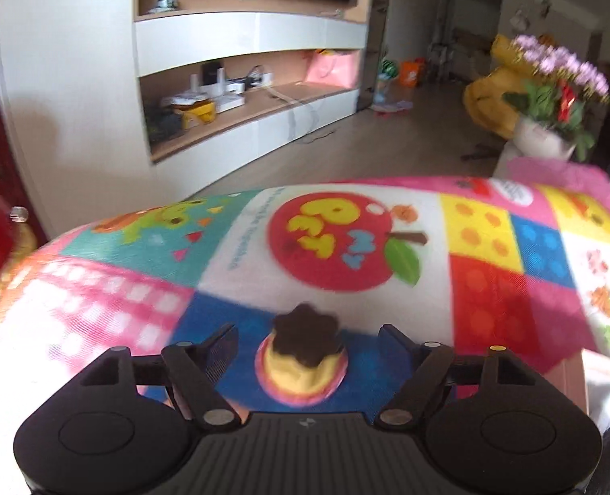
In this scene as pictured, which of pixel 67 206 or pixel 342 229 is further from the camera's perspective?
pixel 67 206

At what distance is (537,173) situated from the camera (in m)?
0.57

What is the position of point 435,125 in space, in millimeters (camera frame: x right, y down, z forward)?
(1073, -1021, 2178)

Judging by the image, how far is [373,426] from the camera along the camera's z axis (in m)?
0.05

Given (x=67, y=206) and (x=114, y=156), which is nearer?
(x=67, y=206)

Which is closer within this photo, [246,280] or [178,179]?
[246,280]

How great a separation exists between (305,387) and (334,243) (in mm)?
130

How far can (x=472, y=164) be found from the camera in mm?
1721

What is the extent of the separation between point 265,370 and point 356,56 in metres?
2.13

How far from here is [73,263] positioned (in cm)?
22.3

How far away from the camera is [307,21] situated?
47.70 inches

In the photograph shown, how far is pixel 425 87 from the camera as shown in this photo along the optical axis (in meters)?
3.40

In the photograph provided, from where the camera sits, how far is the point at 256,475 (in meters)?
0.04

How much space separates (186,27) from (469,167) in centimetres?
175.4

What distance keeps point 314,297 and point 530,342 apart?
190 millimetres

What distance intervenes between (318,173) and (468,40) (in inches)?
194.10

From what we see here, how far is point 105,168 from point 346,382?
3.134ft

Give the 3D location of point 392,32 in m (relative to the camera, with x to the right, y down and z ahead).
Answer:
(1.007, -2.498, 2.714)

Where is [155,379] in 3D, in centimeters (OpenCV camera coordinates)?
(-4.8, 4.2, 8.0)

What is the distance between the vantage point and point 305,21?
120.1 cm

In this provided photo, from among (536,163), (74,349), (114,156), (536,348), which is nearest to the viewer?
(74,349)

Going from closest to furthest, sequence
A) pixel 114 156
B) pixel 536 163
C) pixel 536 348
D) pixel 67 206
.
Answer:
pixel 536 348 → pixel 536 163 → pixel 67 206 → pixel 114 156

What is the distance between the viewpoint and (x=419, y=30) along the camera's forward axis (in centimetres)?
329.7
